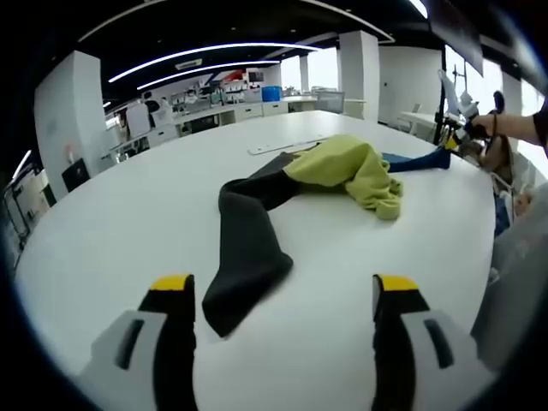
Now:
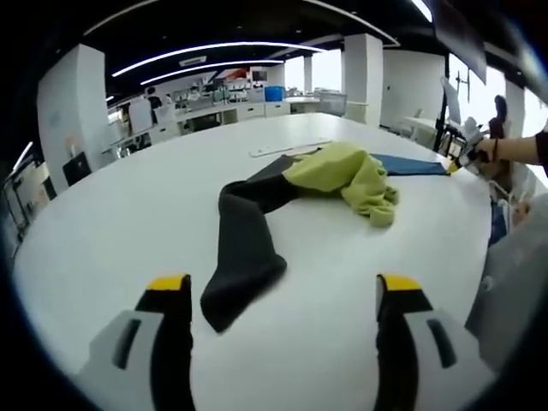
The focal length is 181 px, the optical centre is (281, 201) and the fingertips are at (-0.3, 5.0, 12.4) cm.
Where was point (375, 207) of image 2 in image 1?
[381, 200]
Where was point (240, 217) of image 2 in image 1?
[242, 215]
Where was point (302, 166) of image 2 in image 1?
[303, 161]
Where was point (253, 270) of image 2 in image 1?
[256, 269]
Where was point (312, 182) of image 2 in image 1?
[314, 177]
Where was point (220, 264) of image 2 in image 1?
[222, 264]
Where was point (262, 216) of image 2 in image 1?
[265, 213]
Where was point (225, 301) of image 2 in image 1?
[229, 303]
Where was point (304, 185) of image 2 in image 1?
[306, 180]
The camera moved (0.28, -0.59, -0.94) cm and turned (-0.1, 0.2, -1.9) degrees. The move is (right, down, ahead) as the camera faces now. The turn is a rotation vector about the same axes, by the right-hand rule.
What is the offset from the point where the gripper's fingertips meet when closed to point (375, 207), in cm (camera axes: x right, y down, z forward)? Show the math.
Match in image 1: (381, 200)
Lens distortion: too large to triangulate
Estimated depth ≈ 25.5 cm
Right of the camera ≈ 14.6 cm
Down from the camera ≈ 1.0 cm
From the fingertips = (right, down, depth) − fingertips = (14.6, 1.0, 25.5) − (-0.3, 5.0, 12.4) = (14.9, -4.0, 13.1) cm
Would closing now pinch that exact spot? no
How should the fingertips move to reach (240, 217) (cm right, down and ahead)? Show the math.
Match in image 1: (242, 215)
Lens distortion: small
Corrected for the turn = (242, 215) rotated by (0.1, -0.2, 1.9) degrees = (241, 213)
Shift in y = 213 − 217 = -4 px, too small to triangulate
Estimated depth ≈ 25.3 cm
Right of the camera ≈ -5.9 cm
Down from the camera ≈ 2.3 cm
From the fingertips = (right, down, depth) − fingertips = (-5.9, 2.3, 25.3) − (-0.3, 5.0, 12.4) = (-5.6, -2.7, 12.9) cm
Would closing now pinch that exact spot? no
